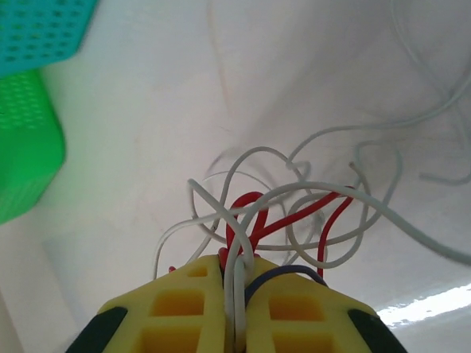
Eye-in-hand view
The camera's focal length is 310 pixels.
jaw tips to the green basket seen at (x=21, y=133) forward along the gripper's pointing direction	21 cm
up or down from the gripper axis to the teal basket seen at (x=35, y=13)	up
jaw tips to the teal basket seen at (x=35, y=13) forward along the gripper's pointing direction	17 cm
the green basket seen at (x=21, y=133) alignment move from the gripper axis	left by 21 cm, down by 4 cm
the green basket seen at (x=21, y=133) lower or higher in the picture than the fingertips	higher
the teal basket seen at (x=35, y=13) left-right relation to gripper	left
